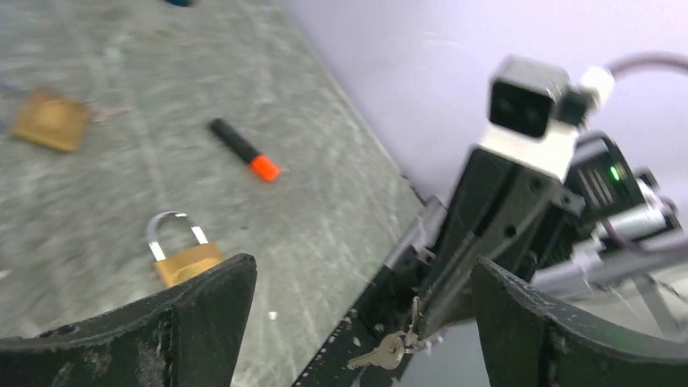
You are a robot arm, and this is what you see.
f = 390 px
After a vertical cut through the gripper's center, which piece, right or left, should I keep to hold on to the yellow padlock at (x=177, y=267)? Format: JSON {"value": "left"}
With x increasing rightward, is the step dx from the yellow padlock to the image centre positive? Format: JSON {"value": "yes"}
